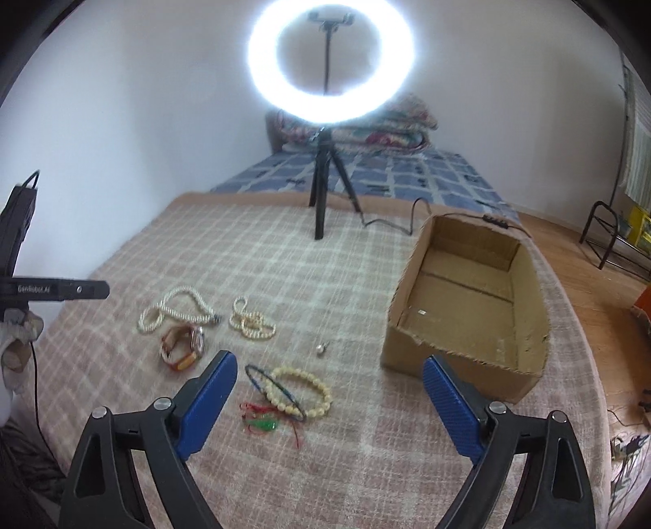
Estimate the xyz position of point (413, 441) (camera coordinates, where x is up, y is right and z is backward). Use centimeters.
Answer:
(-14.1, 7.7, -18.2)

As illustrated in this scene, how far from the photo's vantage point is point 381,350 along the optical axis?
0.24 metres

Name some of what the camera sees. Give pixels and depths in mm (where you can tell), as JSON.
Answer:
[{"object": "thin dark bangle", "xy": [273, 387]}, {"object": "blue patterned bed cover", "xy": [387, 175], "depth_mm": 793}, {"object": "open cardboard box", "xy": [468, 293], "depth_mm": 312}, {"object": "cream bead bracelet", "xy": [301, 391]}, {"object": "ring light", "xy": [332, 61]}, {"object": "small silvery trinket", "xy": [322, 349], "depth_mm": 262}]

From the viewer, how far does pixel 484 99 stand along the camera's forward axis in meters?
1.00

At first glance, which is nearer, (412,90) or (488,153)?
(412,90)

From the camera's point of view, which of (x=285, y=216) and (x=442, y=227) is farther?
(x=285, y=216)

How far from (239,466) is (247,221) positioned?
18.07 inches

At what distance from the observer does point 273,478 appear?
0.16 metres

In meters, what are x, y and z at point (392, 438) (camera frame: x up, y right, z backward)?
(-0.139, 0.058, -0.187)

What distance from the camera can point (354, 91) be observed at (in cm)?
30.9

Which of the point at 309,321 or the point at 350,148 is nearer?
the point at 309,321

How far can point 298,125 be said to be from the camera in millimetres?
1007

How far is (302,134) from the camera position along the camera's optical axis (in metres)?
1.03

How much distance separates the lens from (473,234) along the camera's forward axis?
1.166ft

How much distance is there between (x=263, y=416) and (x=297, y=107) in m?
0.44

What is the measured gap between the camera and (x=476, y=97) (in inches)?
39.81

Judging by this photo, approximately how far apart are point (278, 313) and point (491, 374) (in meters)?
0.25

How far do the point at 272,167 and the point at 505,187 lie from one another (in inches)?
59.56
